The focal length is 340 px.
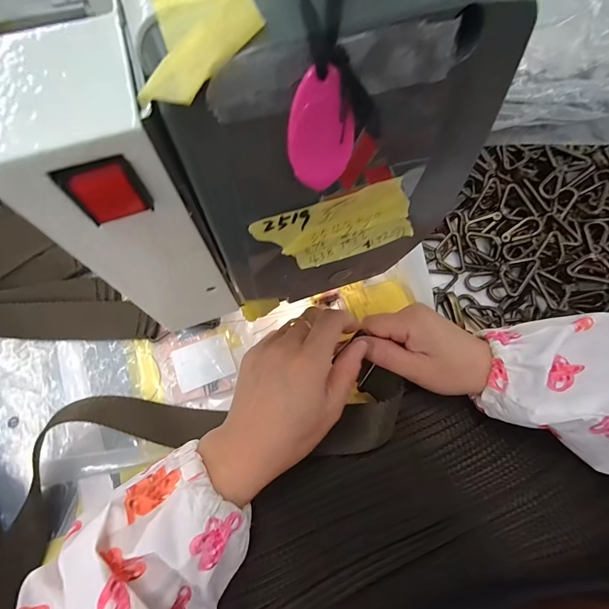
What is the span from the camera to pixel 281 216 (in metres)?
0.121

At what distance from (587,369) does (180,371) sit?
308mm

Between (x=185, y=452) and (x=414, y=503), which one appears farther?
(x=414, y=503)

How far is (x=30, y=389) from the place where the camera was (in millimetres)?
296

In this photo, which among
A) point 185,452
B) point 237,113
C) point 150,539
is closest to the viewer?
point 237,113

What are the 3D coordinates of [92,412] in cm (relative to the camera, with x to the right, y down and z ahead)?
(-15.5, 7.9, 24.7)

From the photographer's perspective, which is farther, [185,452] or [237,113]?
[185,452]

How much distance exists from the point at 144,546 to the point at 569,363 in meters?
0.283

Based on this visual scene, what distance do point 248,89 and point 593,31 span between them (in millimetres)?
431

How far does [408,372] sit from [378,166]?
0.166 metres

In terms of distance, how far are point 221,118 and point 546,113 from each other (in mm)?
294

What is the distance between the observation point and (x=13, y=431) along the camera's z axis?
28.7 centimetres

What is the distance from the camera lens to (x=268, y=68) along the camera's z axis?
8.2 cm

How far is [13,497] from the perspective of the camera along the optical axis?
0.267m

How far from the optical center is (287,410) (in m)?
0.200

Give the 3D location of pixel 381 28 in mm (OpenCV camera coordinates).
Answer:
(19, -69, 85)

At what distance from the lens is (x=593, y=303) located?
312 mm

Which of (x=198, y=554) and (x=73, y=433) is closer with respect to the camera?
(x=198, y=554)

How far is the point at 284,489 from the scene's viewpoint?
25.0cm

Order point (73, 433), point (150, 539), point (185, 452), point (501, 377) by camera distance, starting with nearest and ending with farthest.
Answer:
point (150, 539)
point (185, 452)
point (501, 377)
point (73, 433)

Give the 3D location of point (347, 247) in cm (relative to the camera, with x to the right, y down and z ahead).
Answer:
(1.9, -2.5, 15.0)

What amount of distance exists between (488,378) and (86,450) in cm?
31.8

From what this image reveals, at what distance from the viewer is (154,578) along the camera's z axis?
0.578 feet
